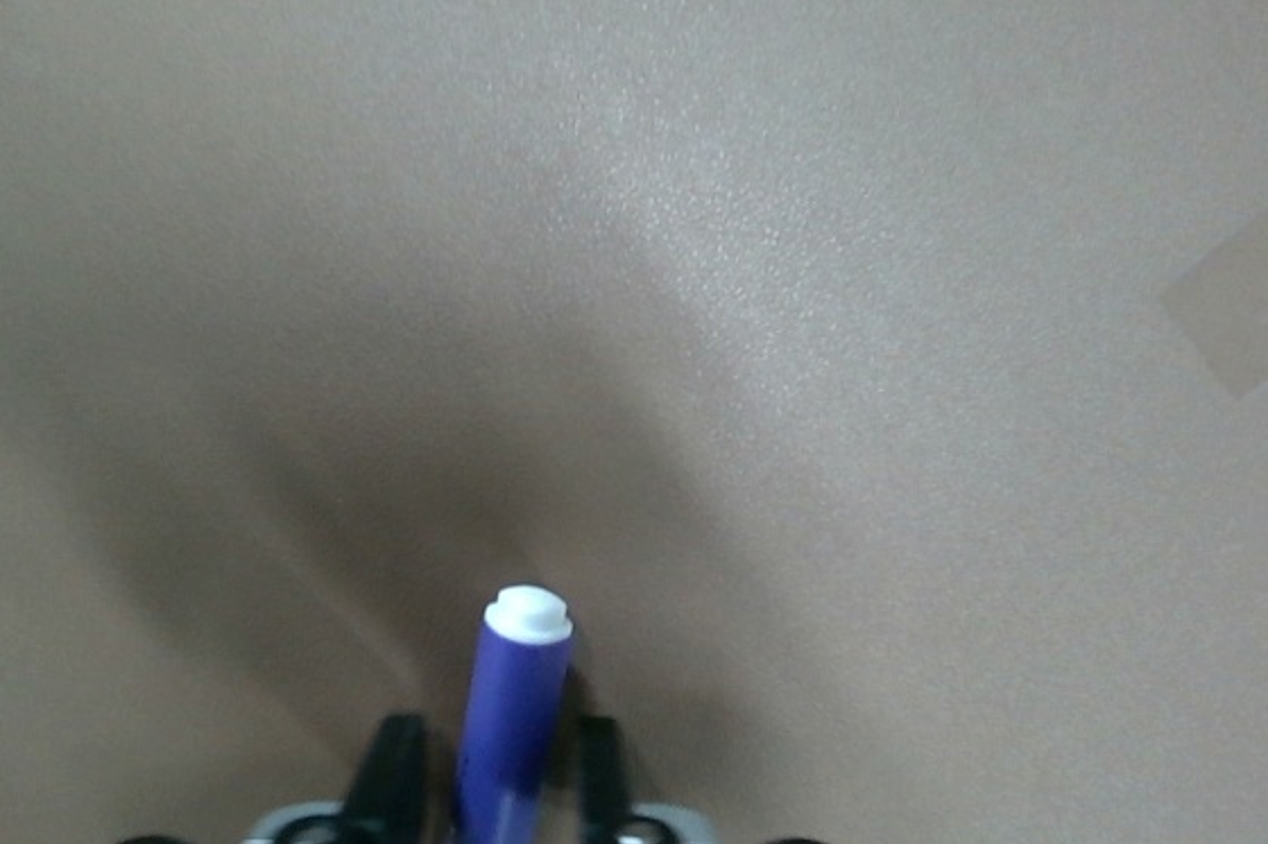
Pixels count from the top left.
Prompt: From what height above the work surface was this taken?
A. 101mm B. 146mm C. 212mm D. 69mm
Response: B. 146mm

